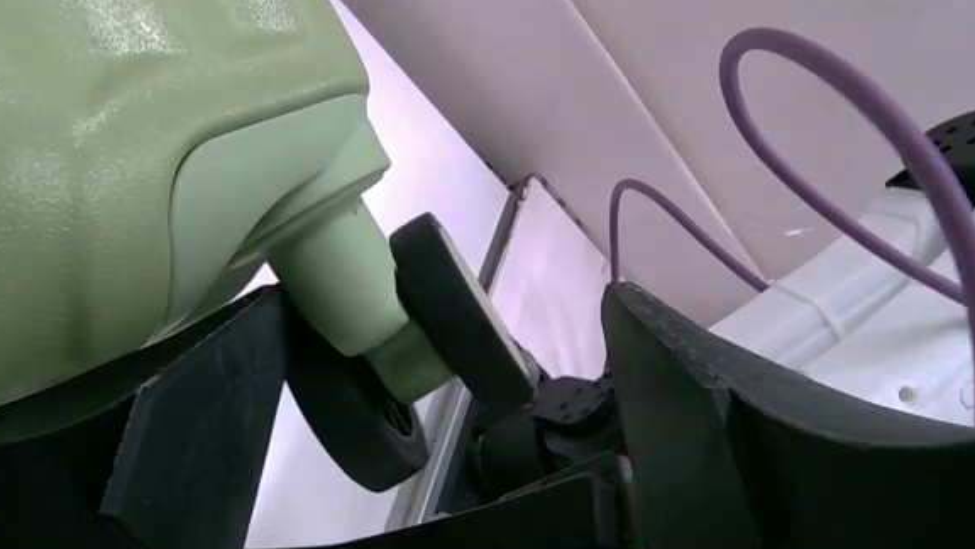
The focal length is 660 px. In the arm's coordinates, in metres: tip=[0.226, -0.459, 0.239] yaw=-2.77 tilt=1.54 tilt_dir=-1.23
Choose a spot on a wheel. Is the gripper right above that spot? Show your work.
Wheel: at (356, 432)
Where the gripper would land: (430, 301)
Error right in the image ≈ 0.003 m
Error up in the image ≈ -0.023 m
Image right, in the arm's axes = (cos(yaw), sin(yaw)) = (cos(-2.77), sin(-2.77)) = (-0.932, -0.363)
Image up, in the arm's axes = (-sin(yaw), cos(yaw)) = (0.363, -0.932)
Move = error right × image right + error up × image up = 0.003 × (-0.932, -0.363) + (-0.023) × (0.363, -0.932) = (-0.011, 0.020) m
Target = tip + move = (0.226, -0.459) + (-0.011, 0.020) = (0.215, -0.439) m
Length of the move = √((-0.011)² + 0.020²) = 0.023 m
Lined up (within 0.02 m)? 0.023 ≥ 0.02, so no
